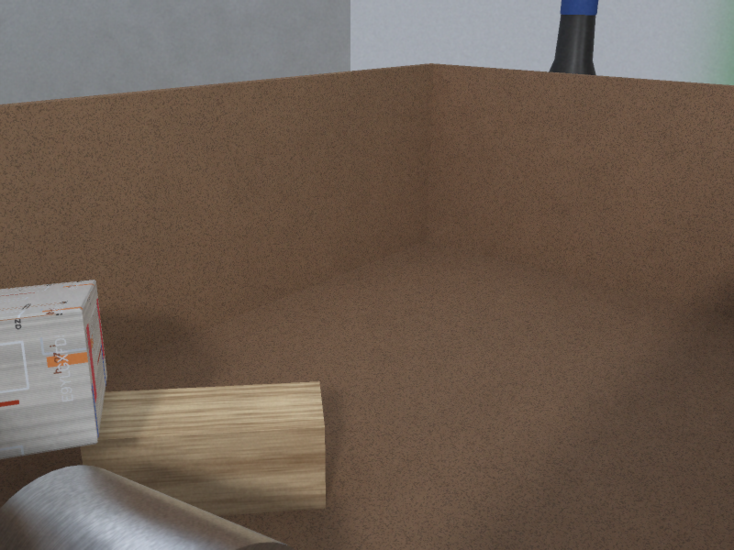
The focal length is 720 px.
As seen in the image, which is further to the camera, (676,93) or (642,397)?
(676,93)

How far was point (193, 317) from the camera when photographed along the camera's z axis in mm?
504

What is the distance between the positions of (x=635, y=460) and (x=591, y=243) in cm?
26.3

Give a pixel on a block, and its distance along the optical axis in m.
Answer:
[218,445], 0.316 m

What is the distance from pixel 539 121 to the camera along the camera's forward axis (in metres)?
0.601

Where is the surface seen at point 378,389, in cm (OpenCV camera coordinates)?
(0.7, 6.9, 43.8)

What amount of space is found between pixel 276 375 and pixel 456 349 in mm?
123

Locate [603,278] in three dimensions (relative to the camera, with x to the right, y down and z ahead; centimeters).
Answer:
(19.7, 0.3, 60.2)

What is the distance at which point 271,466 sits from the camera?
1.060 ft

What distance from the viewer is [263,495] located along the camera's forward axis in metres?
0.328

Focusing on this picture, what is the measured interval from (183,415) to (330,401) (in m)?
0.116

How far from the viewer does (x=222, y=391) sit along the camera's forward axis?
34.7 centimetres

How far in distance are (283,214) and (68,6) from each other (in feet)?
1.681

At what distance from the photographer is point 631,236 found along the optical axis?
1.891 ft

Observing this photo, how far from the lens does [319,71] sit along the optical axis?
140.2cm

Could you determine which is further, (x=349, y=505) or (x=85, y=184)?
(x=85, y=184)

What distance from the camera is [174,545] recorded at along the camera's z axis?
0.647ft

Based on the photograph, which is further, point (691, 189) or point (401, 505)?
point (691, 189)
